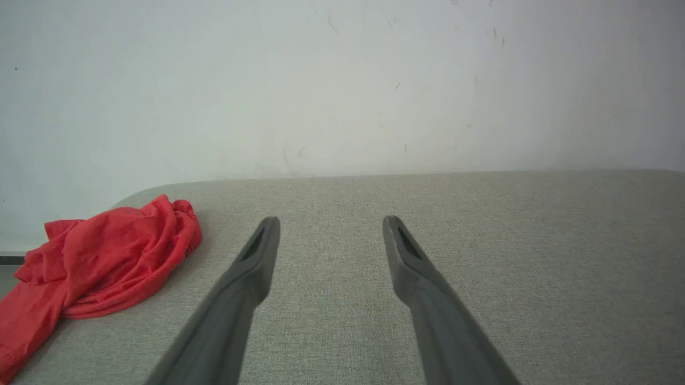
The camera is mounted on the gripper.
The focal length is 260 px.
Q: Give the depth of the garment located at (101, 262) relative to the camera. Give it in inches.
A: The garment located at (101, 262) sits about 9.7 inches away.
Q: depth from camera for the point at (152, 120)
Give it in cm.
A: 55.5 centimetres or so.
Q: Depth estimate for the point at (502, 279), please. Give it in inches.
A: Roughly 10.1 inches from the viewpoint.
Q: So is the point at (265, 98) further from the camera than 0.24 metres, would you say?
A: yep
